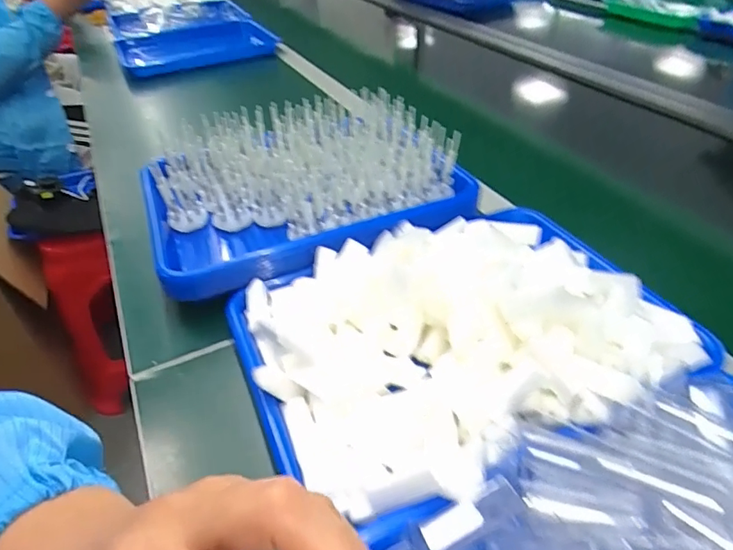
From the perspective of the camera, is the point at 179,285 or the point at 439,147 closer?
the point at 179,285

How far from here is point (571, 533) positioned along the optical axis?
0.807ft

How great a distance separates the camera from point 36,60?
1.171 meters

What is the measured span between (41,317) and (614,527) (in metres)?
1.101

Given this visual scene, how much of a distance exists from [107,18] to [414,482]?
4.779 ft

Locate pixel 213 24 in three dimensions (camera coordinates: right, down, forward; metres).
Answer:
(-0.381, -0.624, 1.223)

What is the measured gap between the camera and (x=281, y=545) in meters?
0.144

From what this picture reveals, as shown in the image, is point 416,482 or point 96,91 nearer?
point 416,482

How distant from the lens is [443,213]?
0.489m

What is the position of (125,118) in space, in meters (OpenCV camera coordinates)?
(-0.572, -0.372, 1.164)

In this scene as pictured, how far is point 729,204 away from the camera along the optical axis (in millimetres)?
1439

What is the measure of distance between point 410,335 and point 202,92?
0.928 meters

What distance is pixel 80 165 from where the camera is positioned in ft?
4.234

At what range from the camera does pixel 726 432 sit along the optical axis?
0.879 ft

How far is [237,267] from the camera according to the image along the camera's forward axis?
0.433 metres

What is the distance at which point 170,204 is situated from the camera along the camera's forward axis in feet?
1.633

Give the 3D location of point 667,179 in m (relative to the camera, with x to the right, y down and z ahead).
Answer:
(0.948, -0.301, 1.543)

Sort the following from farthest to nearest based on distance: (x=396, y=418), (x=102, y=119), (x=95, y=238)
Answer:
1. (x=102, y=119)
2. (x=95, y=238)
3. (x=396, y=418)

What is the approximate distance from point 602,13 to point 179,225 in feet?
4.265

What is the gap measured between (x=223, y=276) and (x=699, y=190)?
5.178 feet

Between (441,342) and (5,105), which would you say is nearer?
(441,342)

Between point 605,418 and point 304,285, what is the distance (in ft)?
0.805

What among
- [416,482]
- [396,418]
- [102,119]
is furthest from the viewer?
[102,119]
